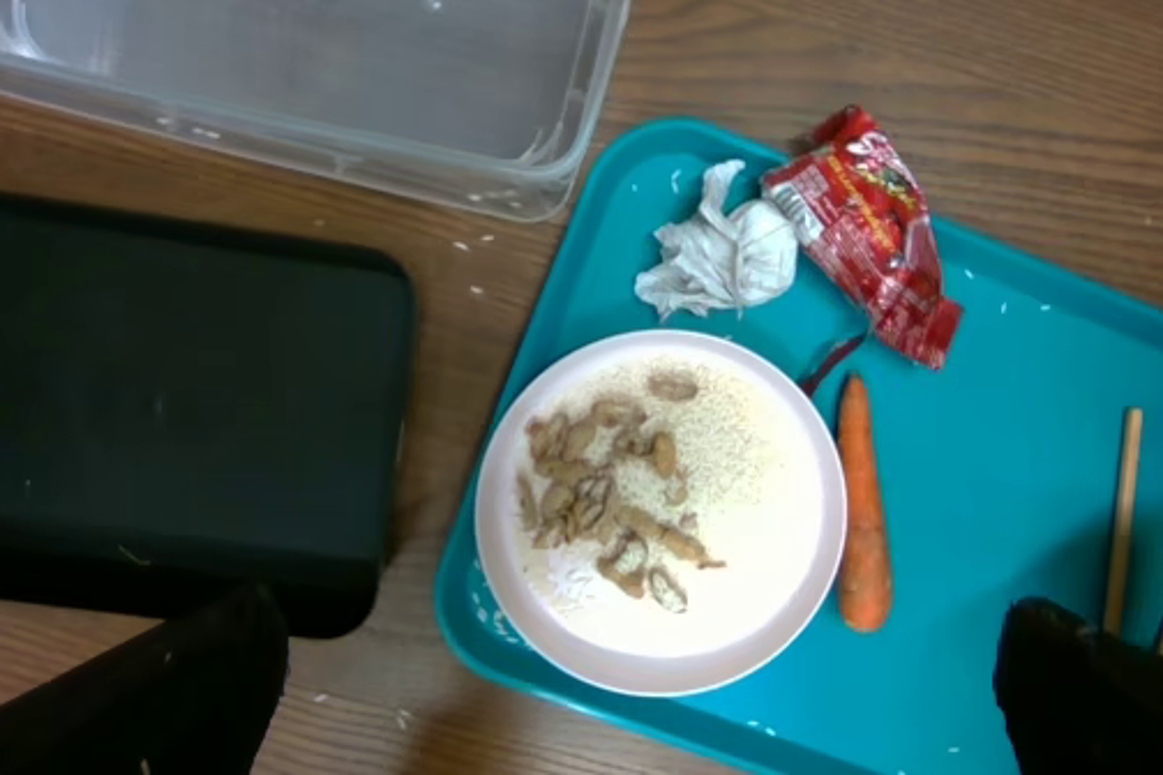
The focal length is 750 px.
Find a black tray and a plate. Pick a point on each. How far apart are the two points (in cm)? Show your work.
Black tray: pixel (158, 363), depth ≈ 37.6 cm
Plate: pixel (628, 672), depth ≈ 38.5 cm
Gap in the image plane ≈ 28.6 cm
Depth gap = 38.5 - 37.6 = 0.9 cm
Straight-line distance = sqrt(gap in the image plane^2 + depth gap^2) = sqrt(28.6^2 + 0.9^2) = 28.6 cm
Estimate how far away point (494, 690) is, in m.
0.40
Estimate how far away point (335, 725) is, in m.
0.39
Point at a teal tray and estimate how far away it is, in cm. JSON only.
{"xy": [998, 427], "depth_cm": 40.2}
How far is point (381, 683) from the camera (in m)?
0.39
